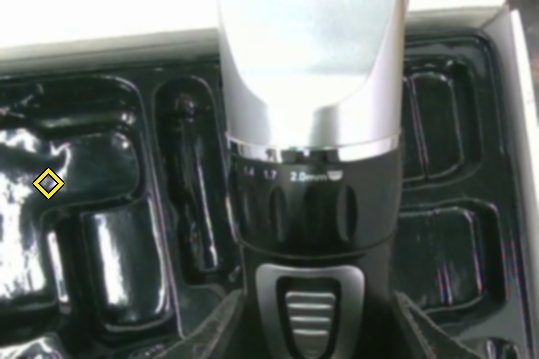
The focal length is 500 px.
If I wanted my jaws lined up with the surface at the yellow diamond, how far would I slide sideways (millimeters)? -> left 105 mm
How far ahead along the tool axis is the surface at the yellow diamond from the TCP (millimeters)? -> 58 mm
